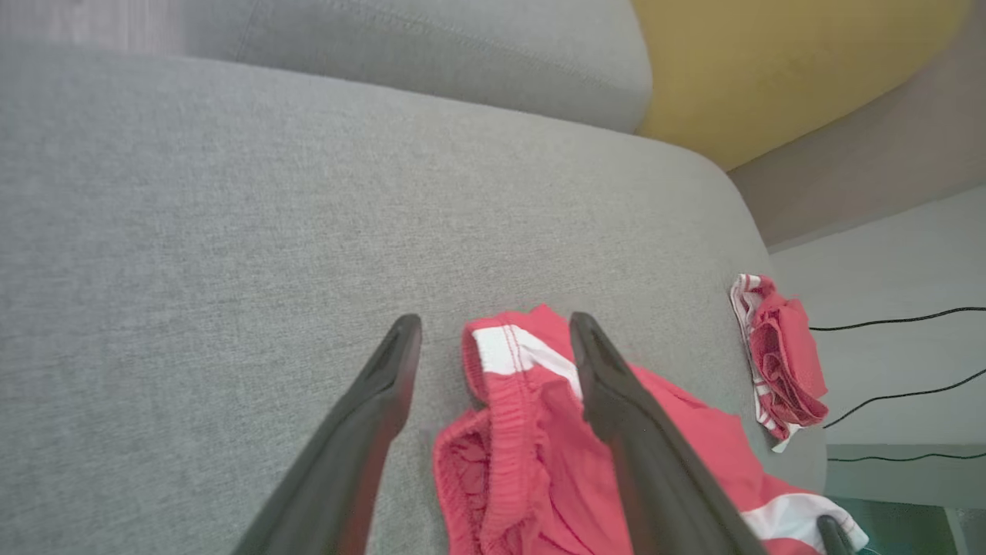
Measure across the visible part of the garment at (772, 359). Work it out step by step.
Physical size: about 6.8 cm
Edge pixels: (749, 365), (816, 350)
Apparent size = sqrt((816 - 749)^2 + (365 - 350)^2) = 69 px
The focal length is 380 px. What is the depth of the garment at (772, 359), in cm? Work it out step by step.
Distance from the camera = focal length * physical size / apparent size = 380 * 6.8 / 69 = 37.4 cm
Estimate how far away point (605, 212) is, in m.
0.32
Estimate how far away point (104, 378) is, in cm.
12.9
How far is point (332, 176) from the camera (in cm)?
20.3
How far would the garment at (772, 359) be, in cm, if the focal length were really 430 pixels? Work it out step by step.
Distance from the camera = focal length * physical size / apparent size = 430 * 6.8 / 69 = 42.4 cm
